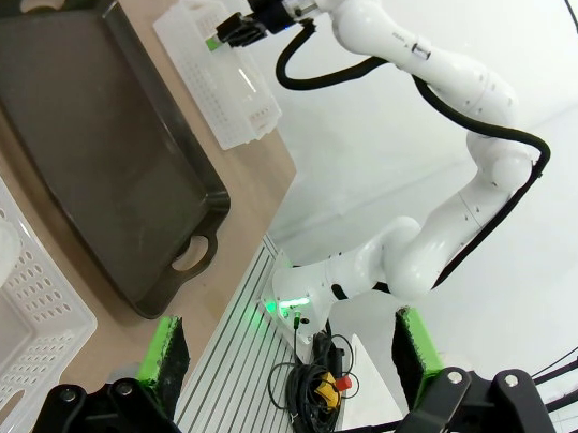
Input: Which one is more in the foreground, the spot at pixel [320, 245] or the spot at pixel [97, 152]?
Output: spot at pixel [97, 152]
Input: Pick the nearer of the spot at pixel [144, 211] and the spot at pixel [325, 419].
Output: spot at pixel [144, 211]
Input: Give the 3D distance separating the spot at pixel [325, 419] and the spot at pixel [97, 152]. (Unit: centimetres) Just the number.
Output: 92.4
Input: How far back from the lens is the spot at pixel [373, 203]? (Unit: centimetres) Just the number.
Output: 175.0
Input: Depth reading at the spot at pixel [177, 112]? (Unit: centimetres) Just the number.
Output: 54.5
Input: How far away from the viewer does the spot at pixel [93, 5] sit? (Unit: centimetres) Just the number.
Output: 45.5
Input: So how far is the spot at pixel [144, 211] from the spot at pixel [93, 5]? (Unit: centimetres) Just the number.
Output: 31.7
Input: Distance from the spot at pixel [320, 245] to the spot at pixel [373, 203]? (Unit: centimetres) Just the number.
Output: 36.7
